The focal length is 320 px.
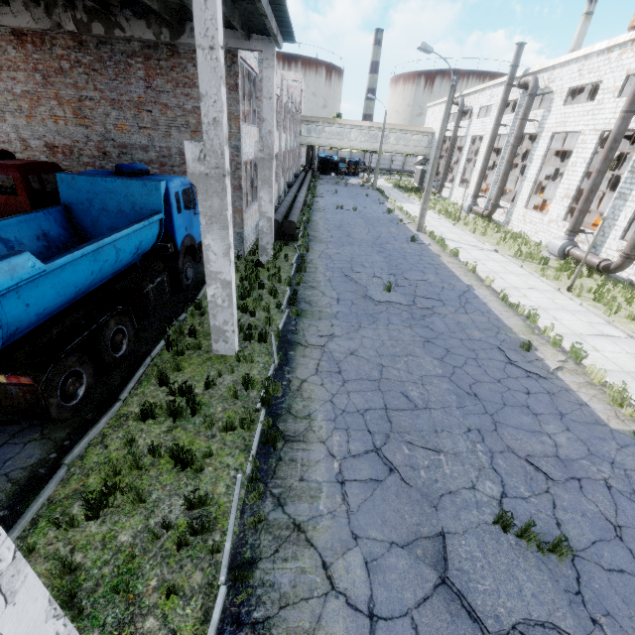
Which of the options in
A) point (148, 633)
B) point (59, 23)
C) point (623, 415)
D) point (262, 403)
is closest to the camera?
point (148, 633)

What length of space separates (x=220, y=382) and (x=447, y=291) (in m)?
10.1

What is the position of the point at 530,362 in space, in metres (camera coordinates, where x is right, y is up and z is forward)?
(6.12, -1.30, 9.13)

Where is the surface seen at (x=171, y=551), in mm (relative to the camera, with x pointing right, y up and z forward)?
(-2009, -3208, 4359)

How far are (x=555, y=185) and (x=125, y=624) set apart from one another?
59.2 meters

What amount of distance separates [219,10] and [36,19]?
10456mm

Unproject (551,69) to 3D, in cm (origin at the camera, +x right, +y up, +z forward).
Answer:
(1673, 1773, 2273)

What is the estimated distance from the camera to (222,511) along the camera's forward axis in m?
4.87

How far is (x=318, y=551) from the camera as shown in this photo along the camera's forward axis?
4.50 m

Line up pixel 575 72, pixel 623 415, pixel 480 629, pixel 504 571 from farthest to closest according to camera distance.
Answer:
pixel 575 72 > pixel 623 415 > pixel 504 571 > pixel 480 629

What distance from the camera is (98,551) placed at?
4293mm

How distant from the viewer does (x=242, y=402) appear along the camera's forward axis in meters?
6.89

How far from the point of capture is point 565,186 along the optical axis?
67.8 ft

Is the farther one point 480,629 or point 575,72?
point 575,72

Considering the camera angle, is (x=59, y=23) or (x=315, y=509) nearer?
(x=315, y=509)

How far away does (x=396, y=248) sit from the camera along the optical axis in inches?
725

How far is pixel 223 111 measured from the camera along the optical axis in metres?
5.78

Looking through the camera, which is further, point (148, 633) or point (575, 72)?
point (575, 72)

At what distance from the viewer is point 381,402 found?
23.7 feet

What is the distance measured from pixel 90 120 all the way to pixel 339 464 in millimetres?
15483

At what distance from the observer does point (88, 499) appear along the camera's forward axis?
457 cm

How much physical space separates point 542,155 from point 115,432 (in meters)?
29.8

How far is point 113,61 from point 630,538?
62.2 ft
